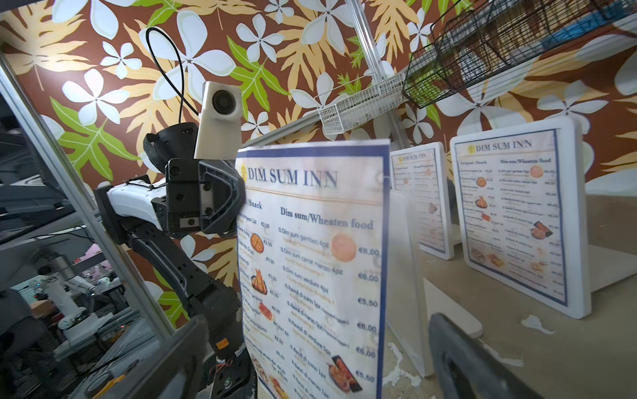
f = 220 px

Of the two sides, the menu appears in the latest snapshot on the right.
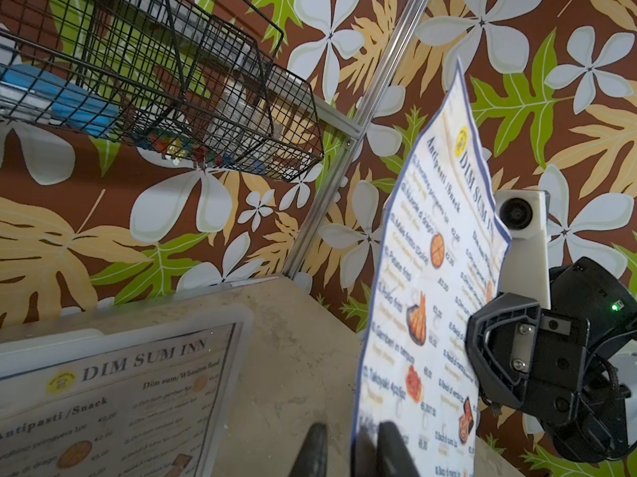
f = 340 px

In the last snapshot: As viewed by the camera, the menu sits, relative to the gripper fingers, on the left.
